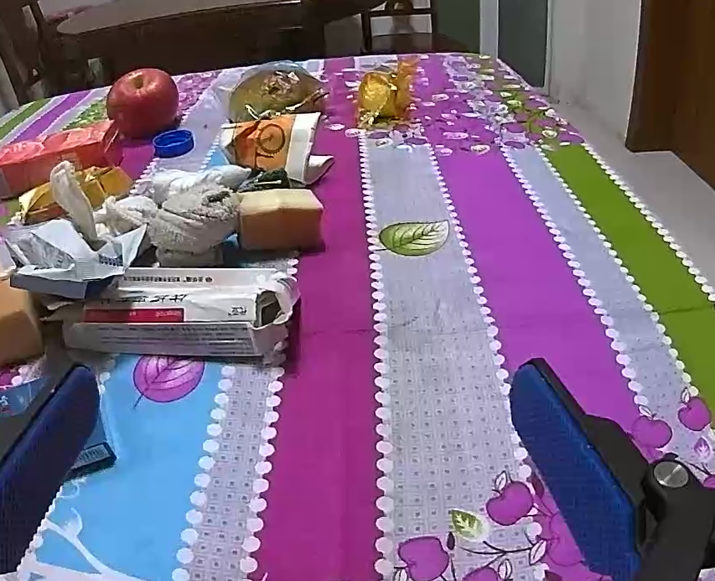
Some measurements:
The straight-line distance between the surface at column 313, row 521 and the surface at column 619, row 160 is 225 centimeters.
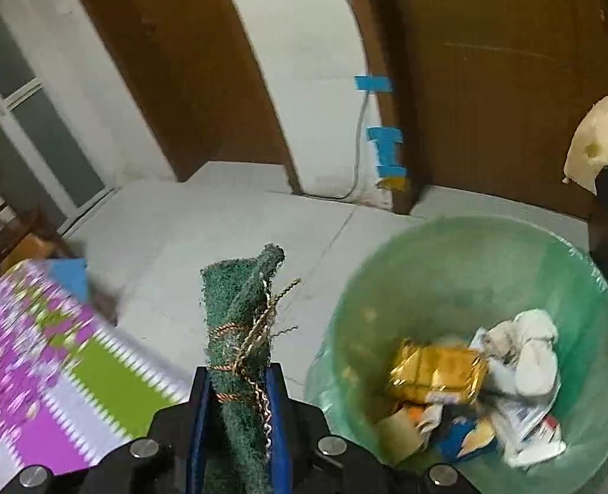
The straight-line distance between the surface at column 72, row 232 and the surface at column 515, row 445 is 262 centimeters.
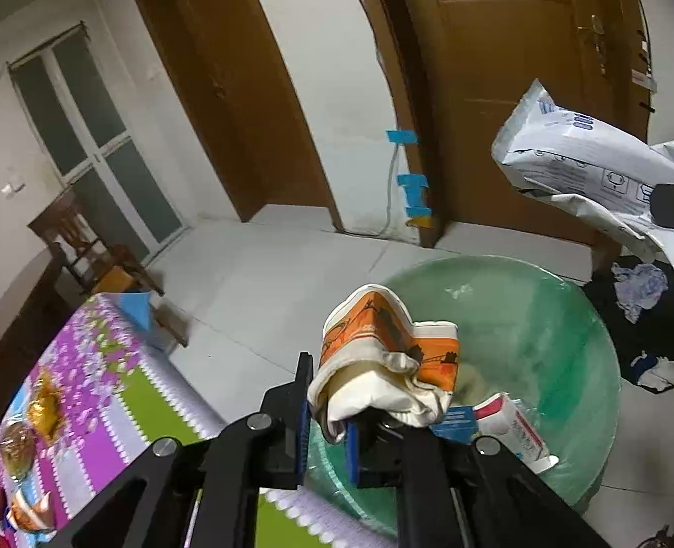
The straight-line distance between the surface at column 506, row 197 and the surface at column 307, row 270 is 106 centimeters.
